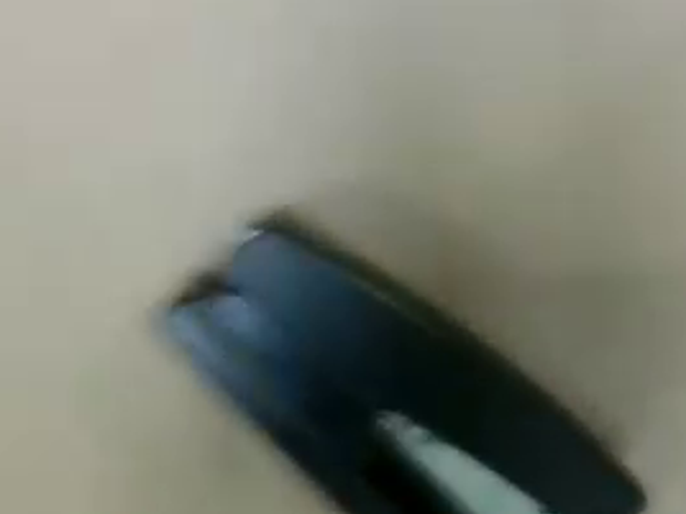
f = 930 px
Where along the depth axis is pixel (108, 510), counting from the camera?
a) 13.4 cm
b) 23.4 cm
b
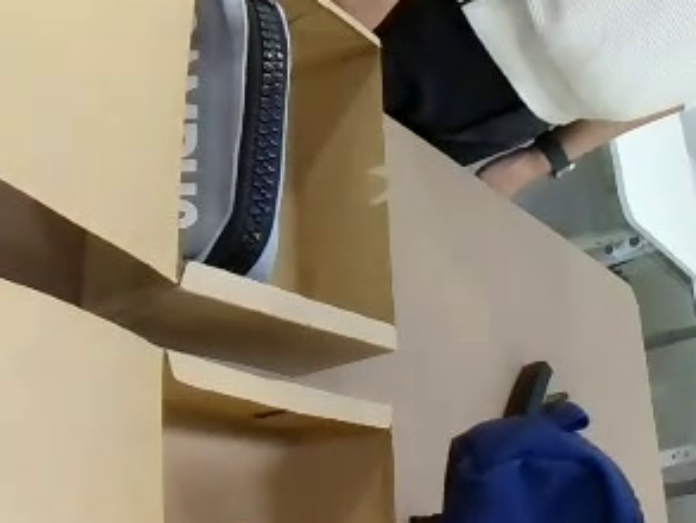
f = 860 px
Where along the depth axis is pixel (248, 391), counting from the camera?
a) 43.7 cm
b) 86.7 cm
c) 341.6 cm
d) 172.1 cm
a
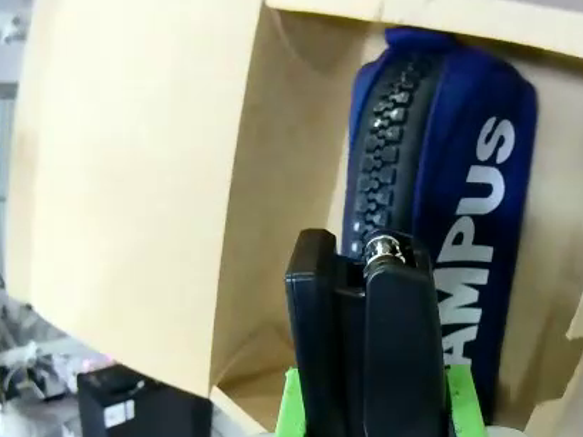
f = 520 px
Where along the depth axis is pixel (536, 190), counting from the camera?
a) 34.5 cm
b) 11.7 cm
c) 24.0 cm
d) 16.7 cm
c
